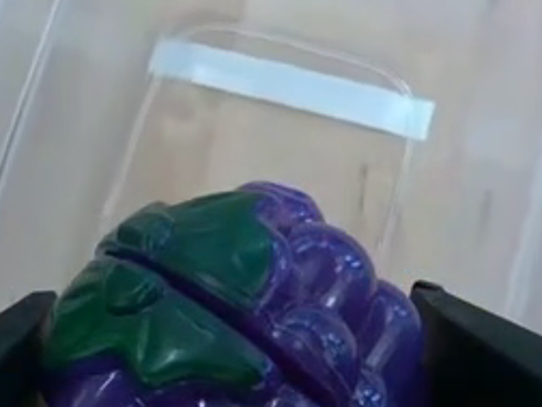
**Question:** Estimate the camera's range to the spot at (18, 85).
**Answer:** About 0.201 meters.

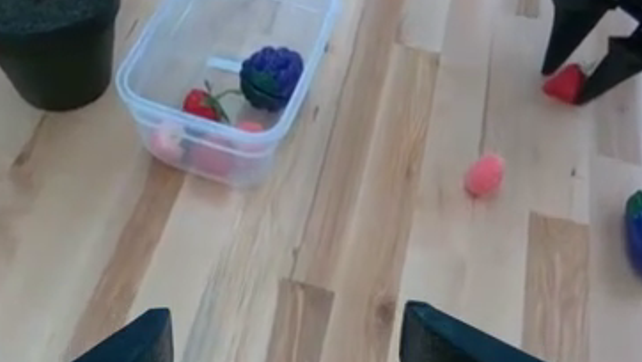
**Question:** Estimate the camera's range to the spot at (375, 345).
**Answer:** About 0.389 meters.

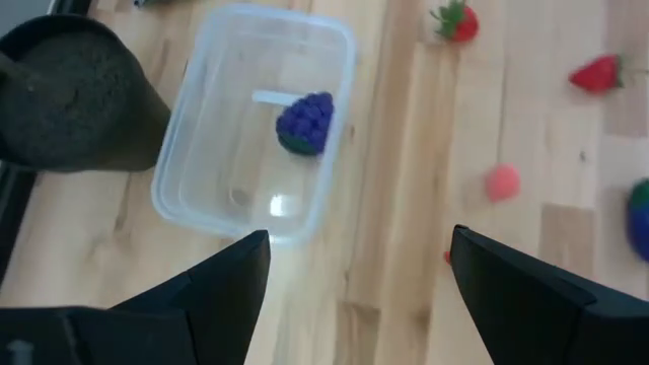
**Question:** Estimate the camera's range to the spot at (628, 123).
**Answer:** About 0.305 meters.

